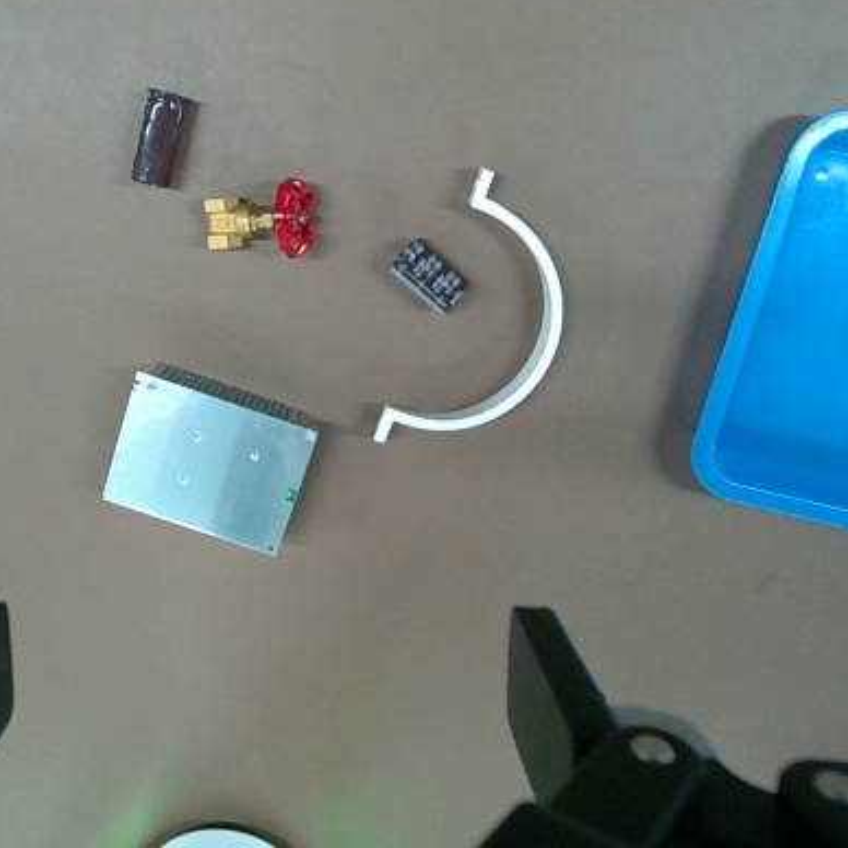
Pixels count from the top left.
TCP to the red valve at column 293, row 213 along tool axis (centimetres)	38.8
